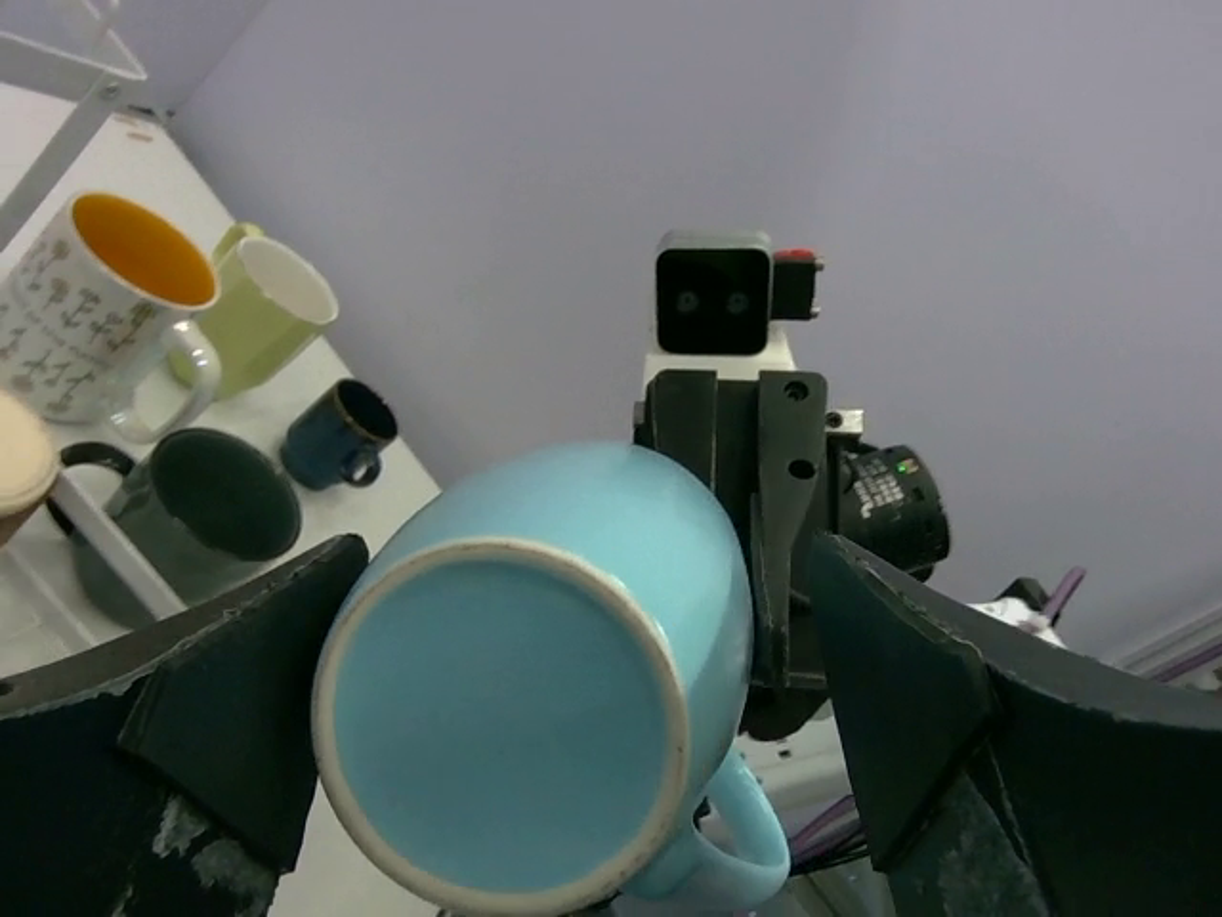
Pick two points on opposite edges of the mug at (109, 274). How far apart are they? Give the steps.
Actual size ≈ 13.4 cm
Endpoints: (109, 195), (109, 419)
Size in pixels = 419 - 195 = 224 px
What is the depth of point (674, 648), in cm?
9.9
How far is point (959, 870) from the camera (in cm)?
8.7
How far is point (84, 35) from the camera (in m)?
0.287
